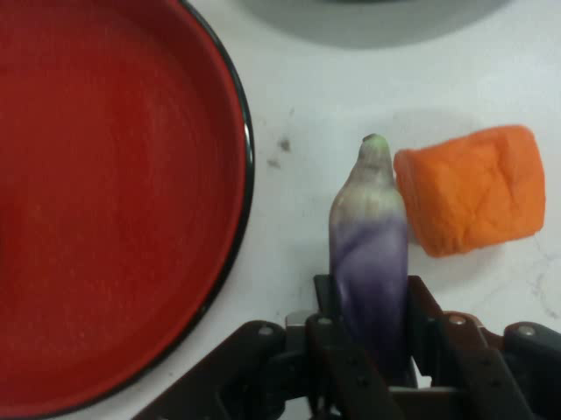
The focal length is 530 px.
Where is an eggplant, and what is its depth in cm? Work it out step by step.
Position in the image: (366, 214)
Edges: (330, 255), (407, 255)
Size in the image = 407 - 330 = 77 px
Actual size: about 2.4 cm
Distance from the camera = focal length * actual size / size in the image = 530 * 2.4 / 77 = 16.5 cm
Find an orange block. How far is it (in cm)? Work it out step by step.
Position in the image: (472, 188)
Edges: (460, 137), (487, 244)
Size in the image = sqrt((487 - 460)^2 + (244 - 137)^2) = 110 px
Actual size: about 4.2 cm
Distance from the camera = focal length * actual size / size in the image = 530 * 4.2 / 110 = 20.2 cm
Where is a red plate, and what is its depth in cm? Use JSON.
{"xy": [127, 146], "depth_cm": 28.4}
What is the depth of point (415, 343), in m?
0.154
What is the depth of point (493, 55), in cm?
25.9
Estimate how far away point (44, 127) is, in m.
0.291
